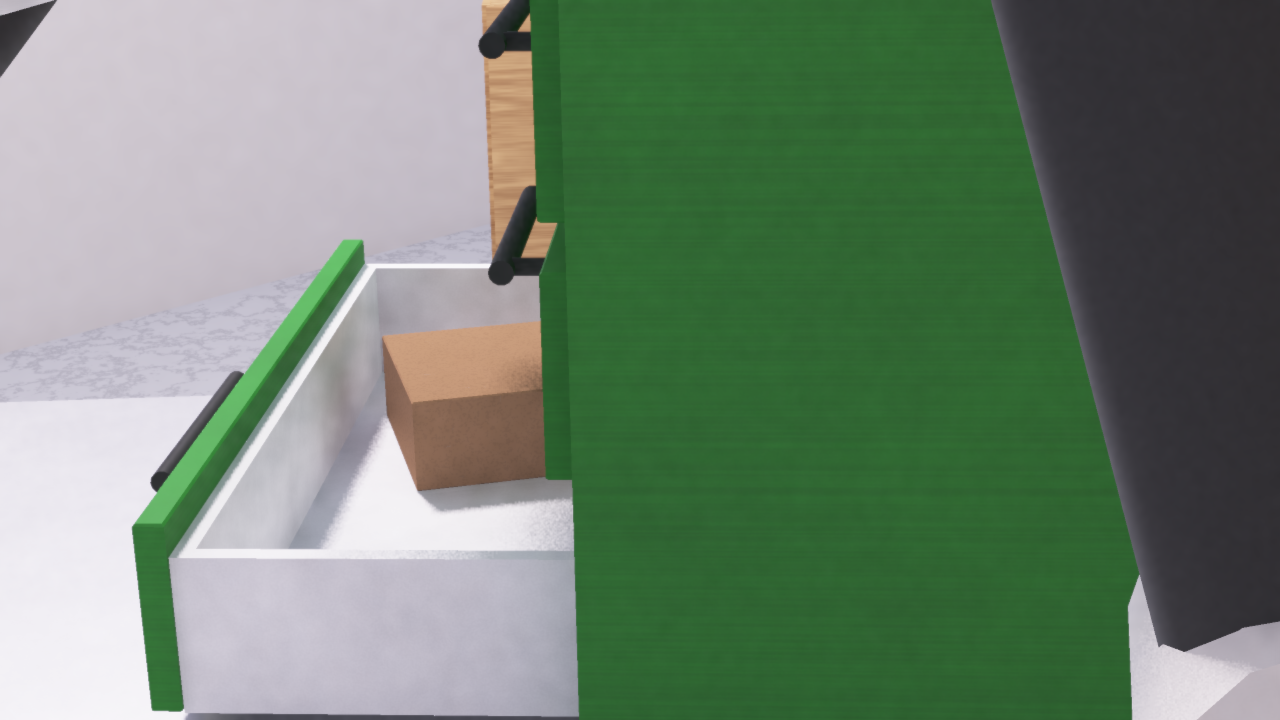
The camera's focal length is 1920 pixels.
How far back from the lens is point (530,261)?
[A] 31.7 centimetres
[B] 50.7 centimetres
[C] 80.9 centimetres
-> [C] 80.9 centimetres
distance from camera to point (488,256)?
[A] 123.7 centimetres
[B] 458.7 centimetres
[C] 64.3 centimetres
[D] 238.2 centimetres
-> [B] 458.7 centimetres
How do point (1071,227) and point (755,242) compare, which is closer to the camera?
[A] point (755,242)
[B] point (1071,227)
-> [B] point (1071,227)
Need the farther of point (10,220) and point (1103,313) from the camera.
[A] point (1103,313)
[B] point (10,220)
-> [B] point (10,220)
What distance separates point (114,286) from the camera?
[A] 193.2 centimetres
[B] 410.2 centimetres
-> [B] 410.2 centimetres
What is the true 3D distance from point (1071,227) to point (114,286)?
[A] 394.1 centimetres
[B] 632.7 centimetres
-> [A] 394.1 centimetres
